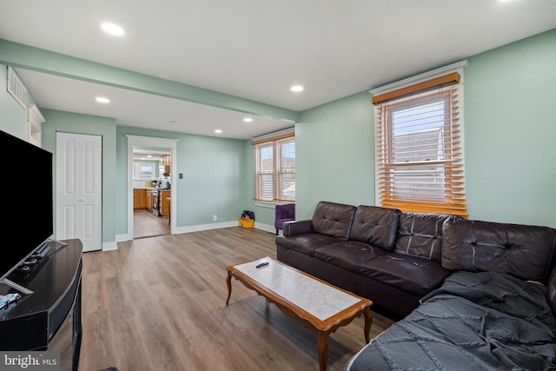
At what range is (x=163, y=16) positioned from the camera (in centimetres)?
182

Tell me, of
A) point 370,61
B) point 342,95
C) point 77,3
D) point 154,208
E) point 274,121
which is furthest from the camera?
point 154,208

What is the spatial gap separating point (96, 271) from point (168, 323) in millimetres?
1963

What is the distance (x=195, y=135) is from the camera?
6020 millimetres

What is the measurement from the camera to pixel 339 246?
284cm

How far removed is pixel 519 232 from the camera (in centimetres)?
196

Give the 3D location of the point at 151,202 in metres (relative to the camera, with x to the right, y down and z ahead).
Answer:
(-4.90, 0.67, 9.35)

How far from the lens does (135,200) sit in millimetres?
9898

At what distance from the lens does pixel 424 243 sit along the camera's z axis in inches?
97.6

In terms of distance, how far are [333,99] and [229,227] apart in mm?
4277

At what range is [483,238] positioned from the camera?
2.07 meters

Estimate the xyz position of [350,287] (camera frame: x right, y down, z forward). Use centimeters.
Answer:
(74, 104, 246)

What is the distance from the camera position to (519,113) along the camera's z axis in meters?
2.20

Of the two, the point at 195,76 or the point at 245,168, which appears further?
the point at 245,168

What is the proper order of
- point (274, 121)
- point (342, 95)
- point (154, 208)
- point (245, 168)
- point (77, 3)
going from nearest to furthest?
1. point (77, 3)
2. point (342, 95)
3. point (274, 121)
4. point (245, 168)
5. point (154, 208)

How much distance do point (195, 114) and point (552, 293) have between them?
4.60m

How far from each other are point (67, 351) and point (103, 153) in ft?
13.1

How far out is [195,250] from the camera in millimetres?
4371

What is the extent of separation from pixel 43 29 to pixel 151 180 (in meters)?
9.74

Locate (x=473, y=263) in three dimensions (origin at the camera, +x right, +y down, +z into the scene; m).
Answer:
(1.64, 0.66, 2.02)

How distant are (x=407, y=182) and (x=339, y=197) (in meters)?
1.01

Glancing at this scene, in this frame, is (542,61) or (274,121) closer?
(542,61)
